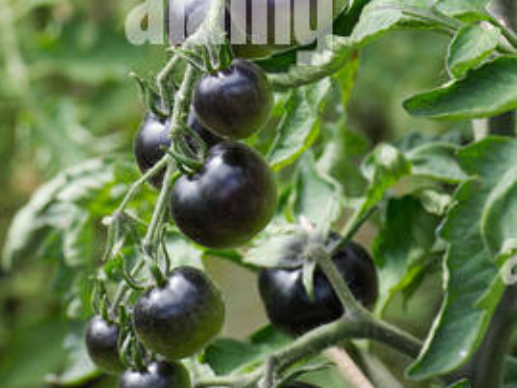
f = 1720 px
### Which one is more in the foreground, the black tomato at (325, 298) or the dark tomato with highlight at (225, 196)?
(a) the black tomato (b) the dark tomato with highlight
(b) the dark tomato with highlight

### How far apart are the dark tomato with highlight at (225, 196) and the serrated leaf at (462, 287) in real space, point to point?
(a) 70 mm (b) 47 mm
(a) 70 mm

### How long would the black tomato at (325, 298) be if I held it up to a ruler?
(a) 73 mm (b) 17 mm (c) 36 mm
(c) 36 mm

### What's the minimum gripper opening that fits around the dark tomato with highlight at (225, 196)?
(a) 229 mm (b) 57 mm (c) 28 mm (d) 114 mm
(c) 28 mm

